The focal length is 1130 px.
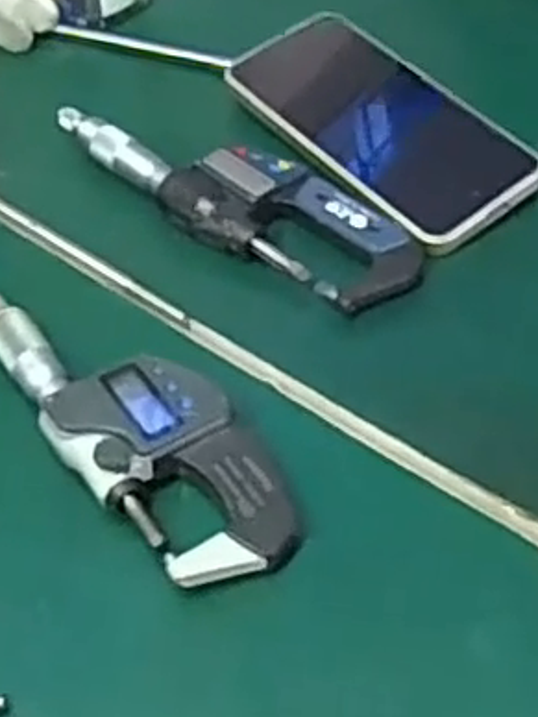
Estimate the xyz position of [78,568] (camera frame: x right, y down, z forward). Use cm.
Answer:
(-6.2, 6.8, 38.9)

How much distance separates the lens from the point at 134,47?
2.015 feet

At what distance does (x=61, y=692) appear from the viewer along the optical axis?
36.8 cm

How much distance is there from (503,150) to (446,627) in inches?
8.78

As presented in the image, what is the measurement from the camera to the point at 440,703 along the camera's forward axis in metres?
0.356

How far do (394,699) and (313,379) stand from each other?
13.2 cm

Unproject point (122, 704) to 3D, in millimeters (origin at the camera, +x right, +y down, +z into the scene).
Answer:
(-44, 104, 367)

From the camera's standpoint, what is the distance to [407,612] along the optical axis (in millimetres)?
374

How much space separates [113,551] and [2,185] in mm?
204

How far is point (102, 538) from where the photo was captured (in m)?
0.394

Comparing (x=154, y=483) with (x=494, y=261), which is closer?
(x=154, y=483)

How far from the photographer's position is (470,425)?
0.434 metres

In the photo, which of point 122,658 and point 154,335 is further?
point 154,335

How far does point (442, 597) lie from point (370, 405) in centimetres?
8.9

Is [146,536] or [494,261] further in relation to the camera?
[494,261]

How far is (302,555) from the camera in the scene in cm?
38.9

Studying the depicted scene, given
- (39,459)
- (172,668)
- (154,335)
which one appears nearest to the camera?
(172,668)

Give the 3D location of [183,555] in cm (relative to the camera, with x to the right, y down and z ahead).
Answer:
(-2.7, 6.2, 38.1)

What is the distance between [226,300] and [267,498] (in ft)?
0.359

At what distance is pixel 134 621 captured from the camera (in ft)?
1.246

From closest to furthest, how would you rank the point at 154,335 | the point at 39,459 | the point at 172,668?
the point at 172,668
the point at 39,459
the point at 154,335

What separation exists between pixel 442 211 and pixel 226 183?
0.095 m

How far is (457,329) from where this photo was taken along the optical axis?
467 millimetres
